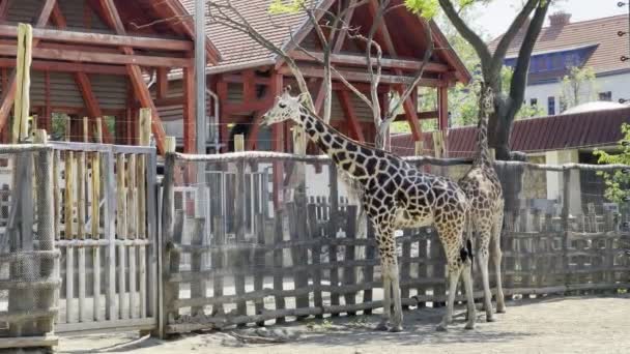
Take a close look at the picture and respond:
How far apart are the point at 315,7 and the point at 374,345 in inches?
525

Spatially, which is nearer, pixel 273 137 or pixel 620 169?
pixel 620 169

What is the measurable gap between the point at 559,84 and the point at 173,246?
54.8m

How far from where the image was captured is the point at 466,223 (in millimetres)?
14055

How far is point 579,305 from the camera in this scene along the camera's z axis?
16.0 meters

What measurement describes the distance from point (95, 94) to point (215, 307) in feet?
47.9

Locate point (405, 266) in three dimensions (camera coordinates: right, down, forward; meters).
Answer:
(1.19, 1.17, 14.94)

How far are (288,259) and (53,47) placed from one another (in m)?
10.4

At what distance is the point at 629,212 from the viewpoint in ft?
61.0

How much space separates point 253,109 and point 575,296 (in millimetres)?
10248

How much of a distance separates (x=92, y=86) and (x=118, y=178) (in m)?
15.0

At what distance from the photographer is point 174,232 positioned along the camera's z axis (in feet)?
39.6

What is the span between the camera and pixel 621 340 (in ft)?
39.1

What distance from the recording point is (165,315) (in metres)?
11.9

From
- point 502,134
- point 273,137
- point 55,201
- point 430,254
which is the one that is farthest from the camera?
point 273,137

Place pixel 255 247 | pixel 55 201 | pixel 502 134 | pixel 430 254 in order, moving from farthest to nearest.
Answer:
pixel 502 134, pixel 430 254, pixel 255 247, pixel 55 201

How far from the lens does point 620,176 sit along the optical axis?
61.6 ft

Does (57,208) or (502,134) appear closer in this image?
(57,208)

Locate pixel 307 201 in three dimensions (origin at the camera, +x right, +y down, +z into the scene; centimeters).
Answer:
(-9, 29, 1382)

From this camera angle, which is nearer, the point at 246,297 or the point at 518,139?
the point at 246,297

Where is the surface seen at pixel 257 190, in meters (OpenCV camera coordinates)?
(-0.66, 0.16, 13.16)

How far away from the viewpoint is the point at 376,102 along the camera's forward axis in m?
21.0

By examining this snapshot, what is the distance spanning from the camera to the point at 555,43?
66375 mm
